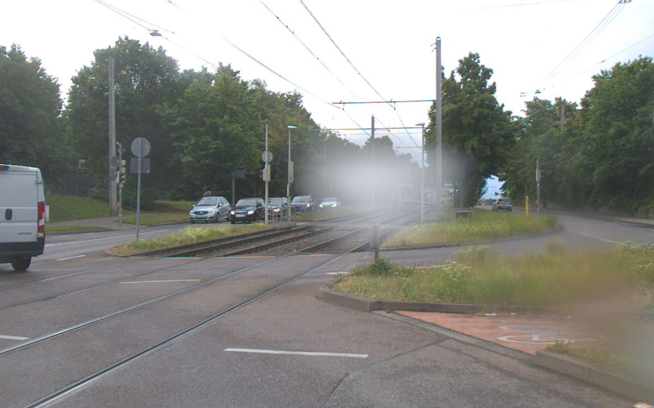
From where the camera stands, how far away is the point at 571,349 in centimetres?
641

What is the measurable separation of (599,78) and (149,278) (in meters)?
55.7

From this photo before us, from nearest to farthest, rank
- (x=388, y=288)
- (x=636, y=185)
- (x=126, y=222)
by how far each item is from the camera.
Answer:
(x=388, y=288) → (x=126, y=222) → (x=636, y=185)

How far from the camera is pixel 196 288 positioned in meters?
12.8

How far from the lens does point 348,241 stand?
94.3 feet

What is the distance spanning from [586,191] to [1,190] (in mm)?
62134

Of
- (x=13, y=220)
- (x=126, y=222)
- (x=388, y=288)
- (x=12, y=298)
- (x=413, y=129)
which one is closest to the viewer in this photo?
(x=388, y=288)

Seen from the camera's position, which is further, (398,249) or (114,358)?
(398,249)

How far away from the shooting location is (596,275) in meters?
12.6

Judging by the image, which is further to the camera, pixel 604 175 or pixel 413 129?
pixel 604 175

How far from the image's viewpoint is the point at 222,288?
1270 cm

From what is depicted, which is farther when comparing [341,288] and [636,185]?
[636,185]

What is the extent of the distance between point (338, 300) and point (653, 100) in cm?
4793

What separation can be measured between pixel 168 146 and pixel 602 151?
33495 mm

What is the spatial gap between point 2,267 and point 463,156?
42722 millimetres

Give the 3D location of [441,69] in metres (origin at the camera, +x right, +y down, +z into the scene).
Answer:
(8.87, -9.95, 55.54)

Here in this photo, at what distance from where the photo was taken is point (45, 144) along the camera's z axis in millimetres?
41029

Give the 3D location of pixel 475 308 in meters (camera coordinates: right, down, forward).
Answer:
(1.91, 1.28, 9.26)

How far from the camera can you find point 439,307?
9.44 meters

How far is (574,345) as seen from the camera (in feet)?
21.4

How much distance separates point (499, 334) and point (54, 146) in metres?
39.3

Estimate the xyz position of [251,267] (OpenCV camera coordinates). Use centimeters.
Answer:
(-175, 141, 1663)

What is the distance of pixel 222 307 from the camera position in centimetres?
1049
